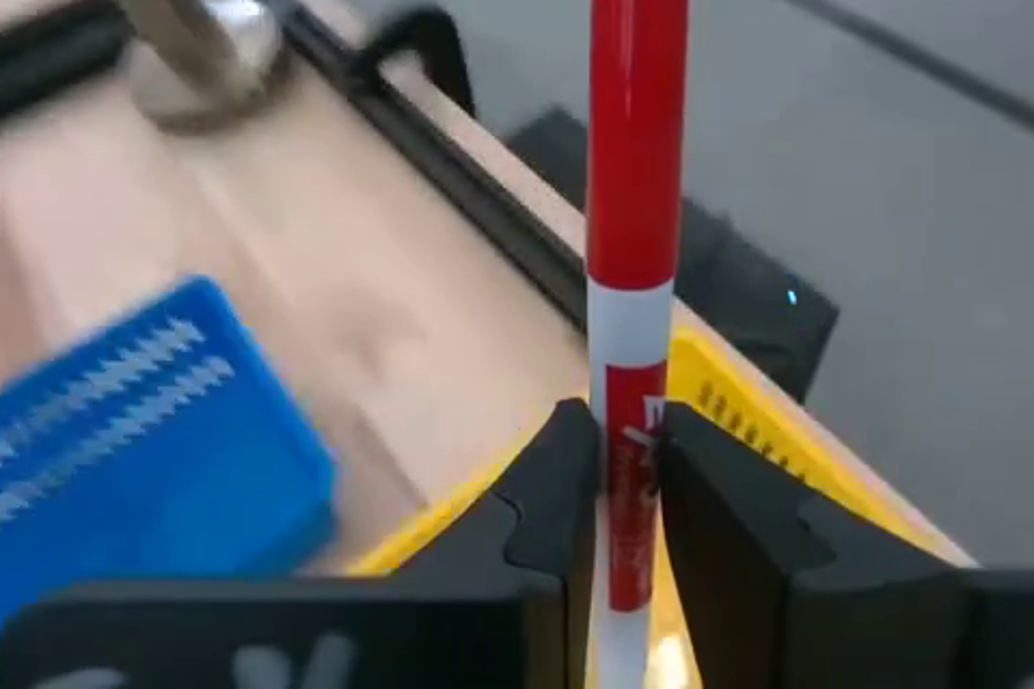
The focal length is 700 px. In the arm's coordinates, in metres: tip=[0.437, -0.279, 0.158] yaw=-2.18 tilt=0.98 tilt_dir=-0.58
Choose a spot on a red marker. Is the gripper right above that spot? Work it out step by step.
Red marker: pixel (635, 106)
Where the gripper would land: (624, 422)
Offset right in the image ≈ 0.000 m
Offset up in the image ≈ 0.014 m
Image right, in the arm's axes = (cos(yaw), sin(yaw)) = (cos(-2.18), sin(-2.18)) = (-0.572, -0.820)
Image up, in the arm's axes = (-sin(yaw), cos(yaw)) = (0.820, -0.572)
Move = offset right × image right + offset up × image up = 0.000 × (-0.572, -0.820) + 0.014 × (0.820, -0.572) = (0.011, -0.008) m
New position = tip + move = (0.437, -0.279) + (0.011, -0.008) = (0.448, -0.287) m
Distance to move = √(0.011² + (-0.008)²) = 0.014 m
Lined up (within 0.02 m)? 0.014 < 0.02, so yes
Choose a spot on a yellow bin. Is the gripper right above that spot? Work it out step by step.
Yellow bin: pixel (782, 441)
Where the gripper would land: (624, 422)
Offset right in the image ≈ 0.056 m
Offset up in the image ≈ 0.047 m, after correcting for the viewing angle (in raw pixels, the point is below the landing spot)
Image right, in the arm's axes = (cos(yaw), sin(yaw)) = (cos(-2.18), sin(-2.18)) = (-0.572, -0.820)
Image up, in the arm's axes = (-sin(yaw), cos(yaw)) = (0.820, -0.572)
Move = offset right × image right + offset up × image up = 0.056 × (-0.572, -0.820) + 0.047 × (0.820, -0.572) = (0.007, -0.073) m
New position = tip + move = (0.437, -0.279) + (0.007, -0.073) = (0.444, -0.352) m
Distance to move = √(0.007² + (-0.073)²) = 0.073 m
Lined up (within 0.02 m)? 0.073 ≥ 0.02, so no
